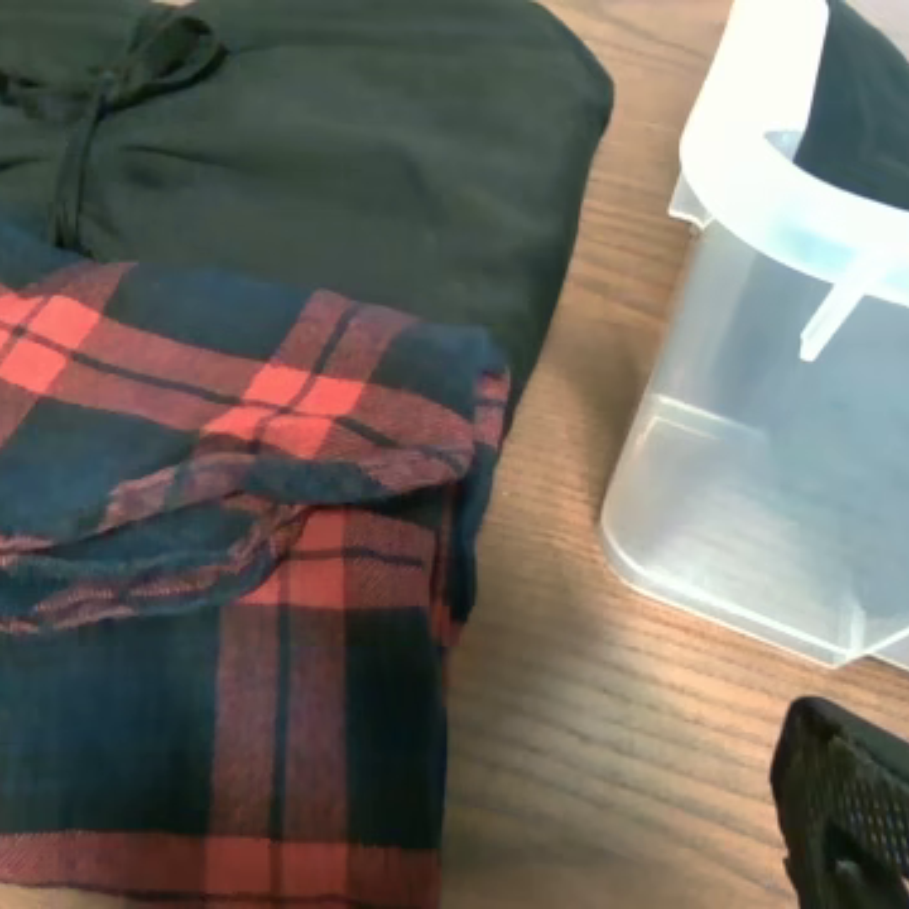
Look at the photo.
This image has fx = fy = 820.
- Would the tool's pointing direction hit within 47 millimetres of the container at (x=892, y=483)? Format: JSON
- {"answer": false}
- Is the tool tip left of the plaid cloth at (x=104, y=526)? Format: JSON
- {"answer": false}
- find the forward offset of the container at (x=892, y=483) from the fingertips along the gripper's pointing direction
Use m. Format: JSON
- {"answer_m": 0.070}
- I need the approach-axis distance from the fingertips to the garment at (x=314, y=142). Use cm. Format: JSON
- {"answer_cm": 21.8}
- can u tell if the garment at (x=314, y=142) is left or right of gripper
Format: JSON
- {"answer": "left"}
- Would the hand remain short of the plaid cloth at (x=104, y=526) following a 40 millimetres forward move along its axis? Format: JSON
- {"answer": true}
